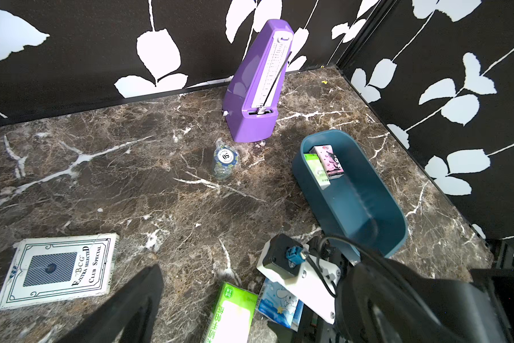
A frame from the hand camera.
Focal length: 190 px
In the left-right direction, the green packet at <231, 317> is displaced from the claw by 3.9 centimeters left.
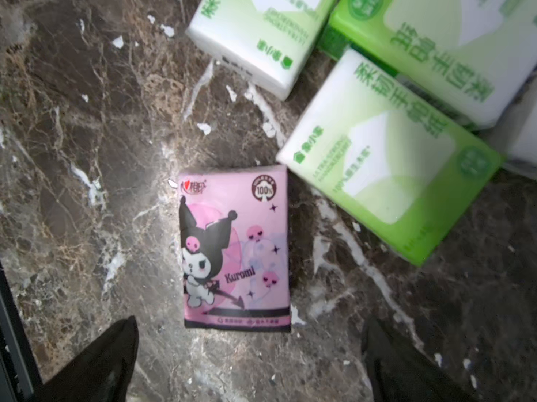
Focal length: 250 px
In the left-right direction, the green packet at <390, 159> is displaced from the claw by 5.6 centimeters right.
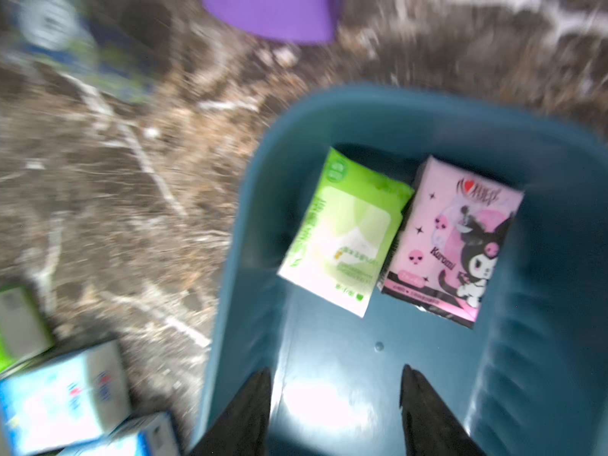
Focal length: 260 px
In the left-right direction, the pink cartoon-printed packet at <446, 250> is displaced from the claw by 5.7 centimeters right.
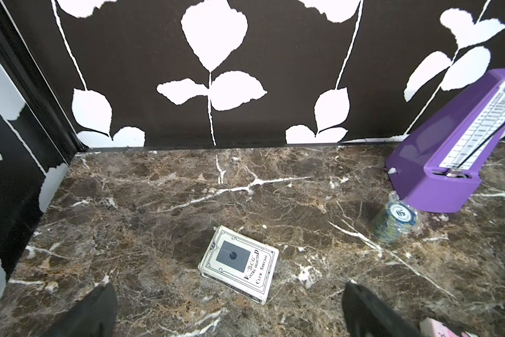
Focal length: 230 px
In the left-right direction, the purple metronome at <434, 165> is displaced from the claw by 31.2 centimeters right.
